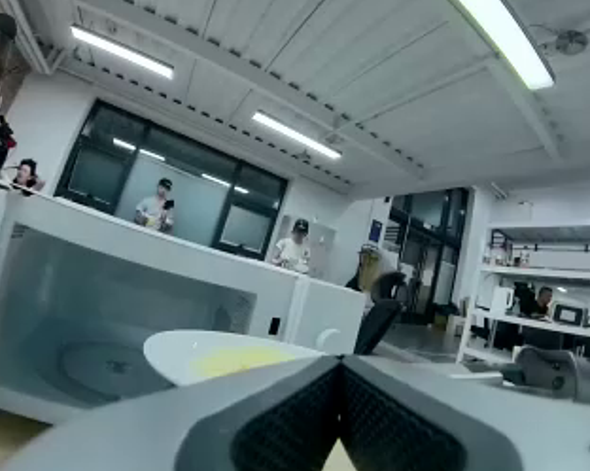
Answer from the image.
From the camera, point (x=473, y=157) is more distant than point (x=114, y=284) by 2.65 meters.
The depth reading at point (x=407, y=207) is 4.36 meters.
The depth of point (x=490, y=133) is 2.59 meters.
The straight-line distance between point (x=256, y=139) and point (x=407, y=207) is 2.73 meters.
